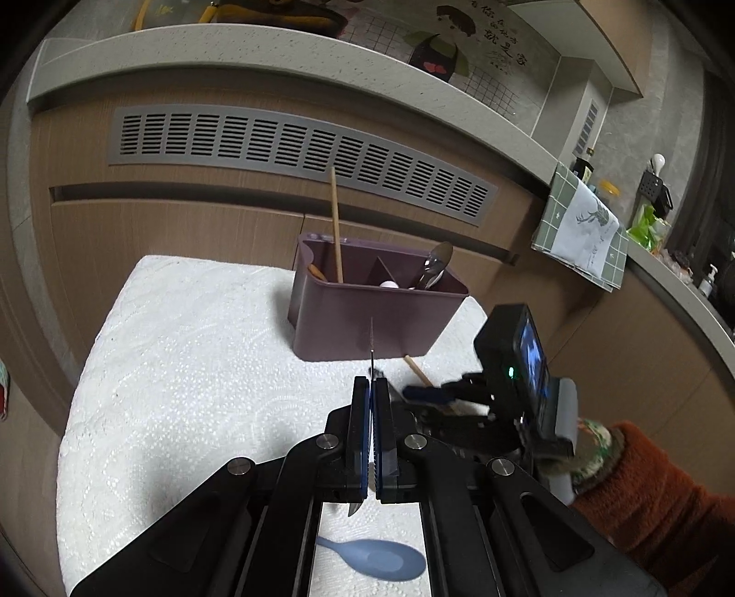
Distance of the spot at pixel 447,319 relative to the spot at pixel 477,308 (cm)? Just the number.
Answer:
22.2
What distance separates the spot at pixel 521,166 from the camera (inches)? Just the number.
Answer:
14.6
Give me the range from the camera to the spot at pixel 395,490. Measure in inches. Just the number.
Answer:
2.6
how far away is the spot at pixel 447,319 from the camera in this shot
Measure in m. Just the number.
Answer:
0.323
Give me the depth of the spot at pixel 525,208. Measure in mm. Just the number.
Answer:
454
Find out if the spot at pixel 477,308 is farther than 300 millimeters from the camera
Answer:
Yep
